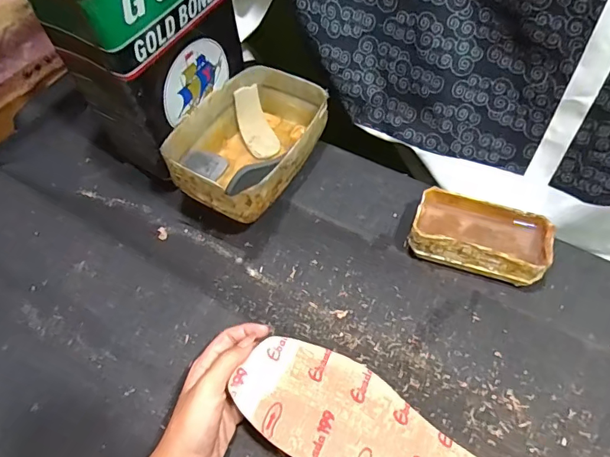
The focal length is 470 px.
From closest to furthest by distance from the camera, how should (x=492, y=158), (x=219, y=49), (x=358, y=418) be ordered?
1. (x=358, y=418)
2. (x=219, y=49)
3. (x=492, y=158)

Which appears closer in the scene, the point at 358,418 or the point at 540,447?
the point at 358,418

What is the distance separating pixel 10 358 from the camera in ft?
1.413

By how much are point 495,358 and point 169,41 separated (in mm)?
429

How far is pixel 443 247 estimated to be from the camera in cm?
44.5

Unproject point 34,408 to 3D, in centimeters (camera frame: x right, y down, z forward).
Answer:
(-23.7, 15.7, 40.5)

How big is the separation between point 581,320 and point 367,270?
0.202 meters

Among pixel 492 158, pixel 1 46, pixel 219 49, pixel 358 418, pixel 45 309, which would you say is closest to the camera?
pixel 358 418

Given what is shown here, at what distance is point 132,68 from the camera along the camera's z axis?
1.367 ft

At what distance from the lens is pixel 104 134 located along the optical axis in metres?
0.590

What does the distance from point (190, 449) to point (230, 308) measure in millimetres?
150

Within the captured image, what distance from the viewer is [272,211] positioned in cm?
52.7

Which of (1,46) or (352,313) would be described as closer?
(352,313)

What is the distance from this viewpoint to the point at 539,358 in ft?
1.426

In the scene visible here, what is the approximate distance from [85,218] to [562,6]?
546 mm

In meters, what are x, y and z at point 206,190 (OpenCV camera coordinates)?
(-0.099, -0.038, 0.467)

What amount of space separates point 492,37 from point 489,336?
326 millimetres

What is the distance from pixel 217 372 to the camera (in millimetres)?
355

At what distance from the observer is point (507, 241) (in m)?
0.469

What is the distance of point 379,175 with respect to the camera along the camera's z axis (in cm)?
54.4

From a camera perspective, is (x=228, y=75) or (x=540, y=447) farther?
(x=228, y=75)

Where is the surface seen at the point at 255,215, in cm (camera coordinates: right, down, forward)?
(-5.2, -1.3, 48.9)

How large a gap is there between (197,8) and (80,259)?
28.2cm
